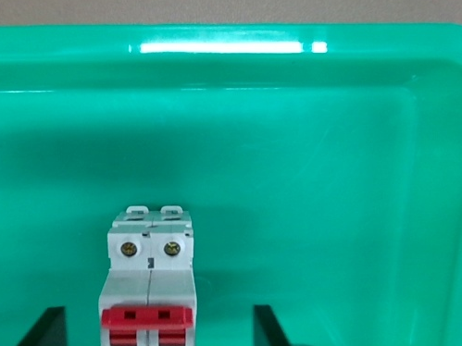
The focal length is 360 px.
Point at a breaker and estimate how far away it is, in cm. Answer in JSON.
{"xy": [149, 317], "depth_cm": 13.0}
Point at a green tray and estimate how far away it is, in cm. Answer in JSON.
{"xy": [181, 41], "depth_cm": 14.1}
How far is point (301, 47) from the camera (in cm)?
14.6
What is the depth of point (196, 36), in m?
0.141
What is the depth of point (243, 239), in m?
0.193
